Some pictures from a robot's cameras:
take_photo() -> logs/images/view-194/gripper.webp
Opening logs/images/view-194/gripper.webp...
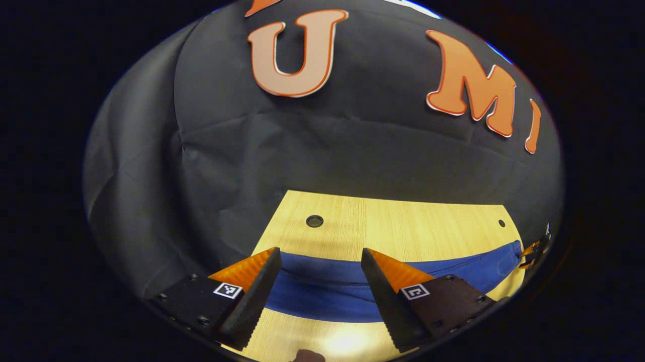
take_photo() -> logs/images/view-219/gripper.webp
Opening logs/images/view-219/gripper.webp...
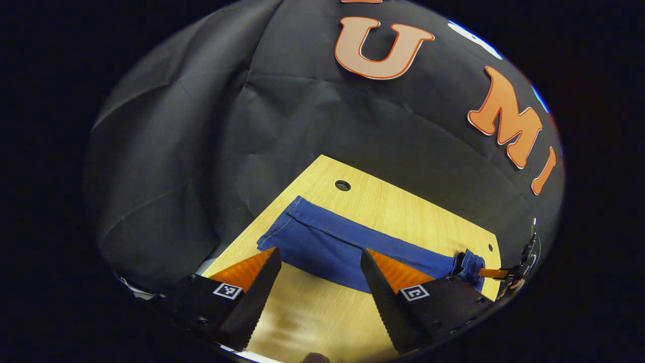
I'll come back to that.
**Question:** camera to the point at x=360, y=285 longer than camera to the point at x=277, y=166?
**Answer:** No.

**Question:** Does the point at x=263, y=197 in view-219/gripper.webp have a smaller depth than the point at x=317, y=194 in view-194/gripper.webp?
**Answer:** No.

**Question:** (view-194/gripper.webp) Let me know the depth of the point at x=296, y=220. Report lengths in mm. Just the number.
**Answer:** 498

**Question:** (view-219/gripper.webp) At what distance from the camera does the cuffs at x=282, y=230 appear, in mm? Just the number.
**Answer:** 353

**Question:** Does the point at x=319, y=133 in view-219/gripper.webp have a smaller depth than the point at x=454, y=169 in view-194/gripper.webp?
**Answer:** No.

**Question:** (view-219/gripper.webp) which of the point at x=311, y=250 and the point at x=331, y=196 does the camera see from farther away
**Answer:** point at x=331, y=196

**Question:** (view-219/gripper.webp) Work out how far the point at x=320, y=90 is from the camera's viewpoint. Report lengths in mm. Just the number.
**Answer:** 424

